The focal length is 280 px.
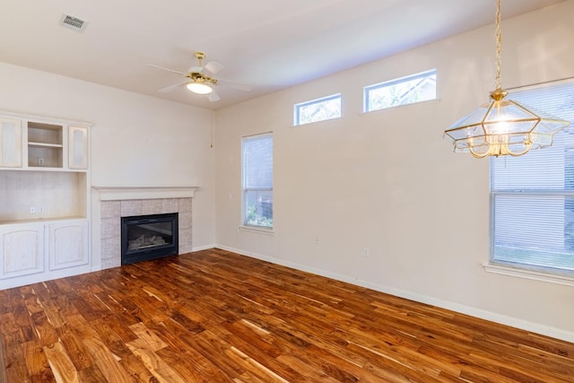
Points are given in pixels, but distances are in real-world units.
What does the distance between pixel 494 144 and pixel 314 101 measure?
11.1ft

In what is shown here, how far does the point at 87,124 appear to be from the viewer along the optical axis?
14.8 ft

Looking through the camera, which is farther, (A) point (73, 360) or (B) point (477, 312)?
(B) point (477, 312)

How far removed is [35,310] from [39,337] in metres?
0.78

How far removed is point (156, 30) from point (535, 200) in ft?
14.1

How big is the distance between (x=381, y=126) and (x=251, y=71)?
2018 millimetres

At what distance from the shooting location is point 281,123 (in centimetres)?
500

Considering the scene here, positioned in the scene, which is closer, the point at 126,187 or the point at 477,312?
the point at 477,312

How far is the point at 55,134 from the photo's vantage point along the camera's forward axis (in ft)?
14.8

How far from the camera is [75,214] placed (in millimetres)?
4762

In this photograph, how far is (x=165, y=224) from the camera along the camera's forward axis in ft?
18.5

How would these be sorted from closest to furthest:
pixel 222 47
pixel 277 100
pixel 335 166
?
1. pixel 222 47
2. pixel 335 166
3. pixel 277 100

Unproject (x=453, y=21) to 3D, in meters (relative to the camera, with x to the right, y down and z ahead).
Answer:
(1.71, -1.74, 2.88)

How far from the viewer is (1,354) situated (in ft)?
7.52

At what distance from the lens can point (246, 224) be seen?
580 cm

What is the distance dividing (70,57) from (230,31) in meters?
2.36

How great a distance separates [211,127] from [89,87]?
229cm

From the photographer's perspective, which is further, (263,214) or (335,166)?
(263,214)

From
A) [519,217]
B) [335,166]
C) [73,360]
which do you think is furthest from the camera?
[335,166]

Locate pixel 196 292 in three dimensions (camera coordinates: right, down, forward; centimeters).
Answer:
(-119, 133, 369)

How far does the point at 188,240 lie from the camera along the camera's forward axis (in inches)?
233

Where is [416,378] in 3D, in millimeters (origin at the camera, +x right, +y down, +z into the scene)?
(963, 1386, 2082)

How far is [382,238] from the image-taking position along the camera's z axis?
376 centimetres
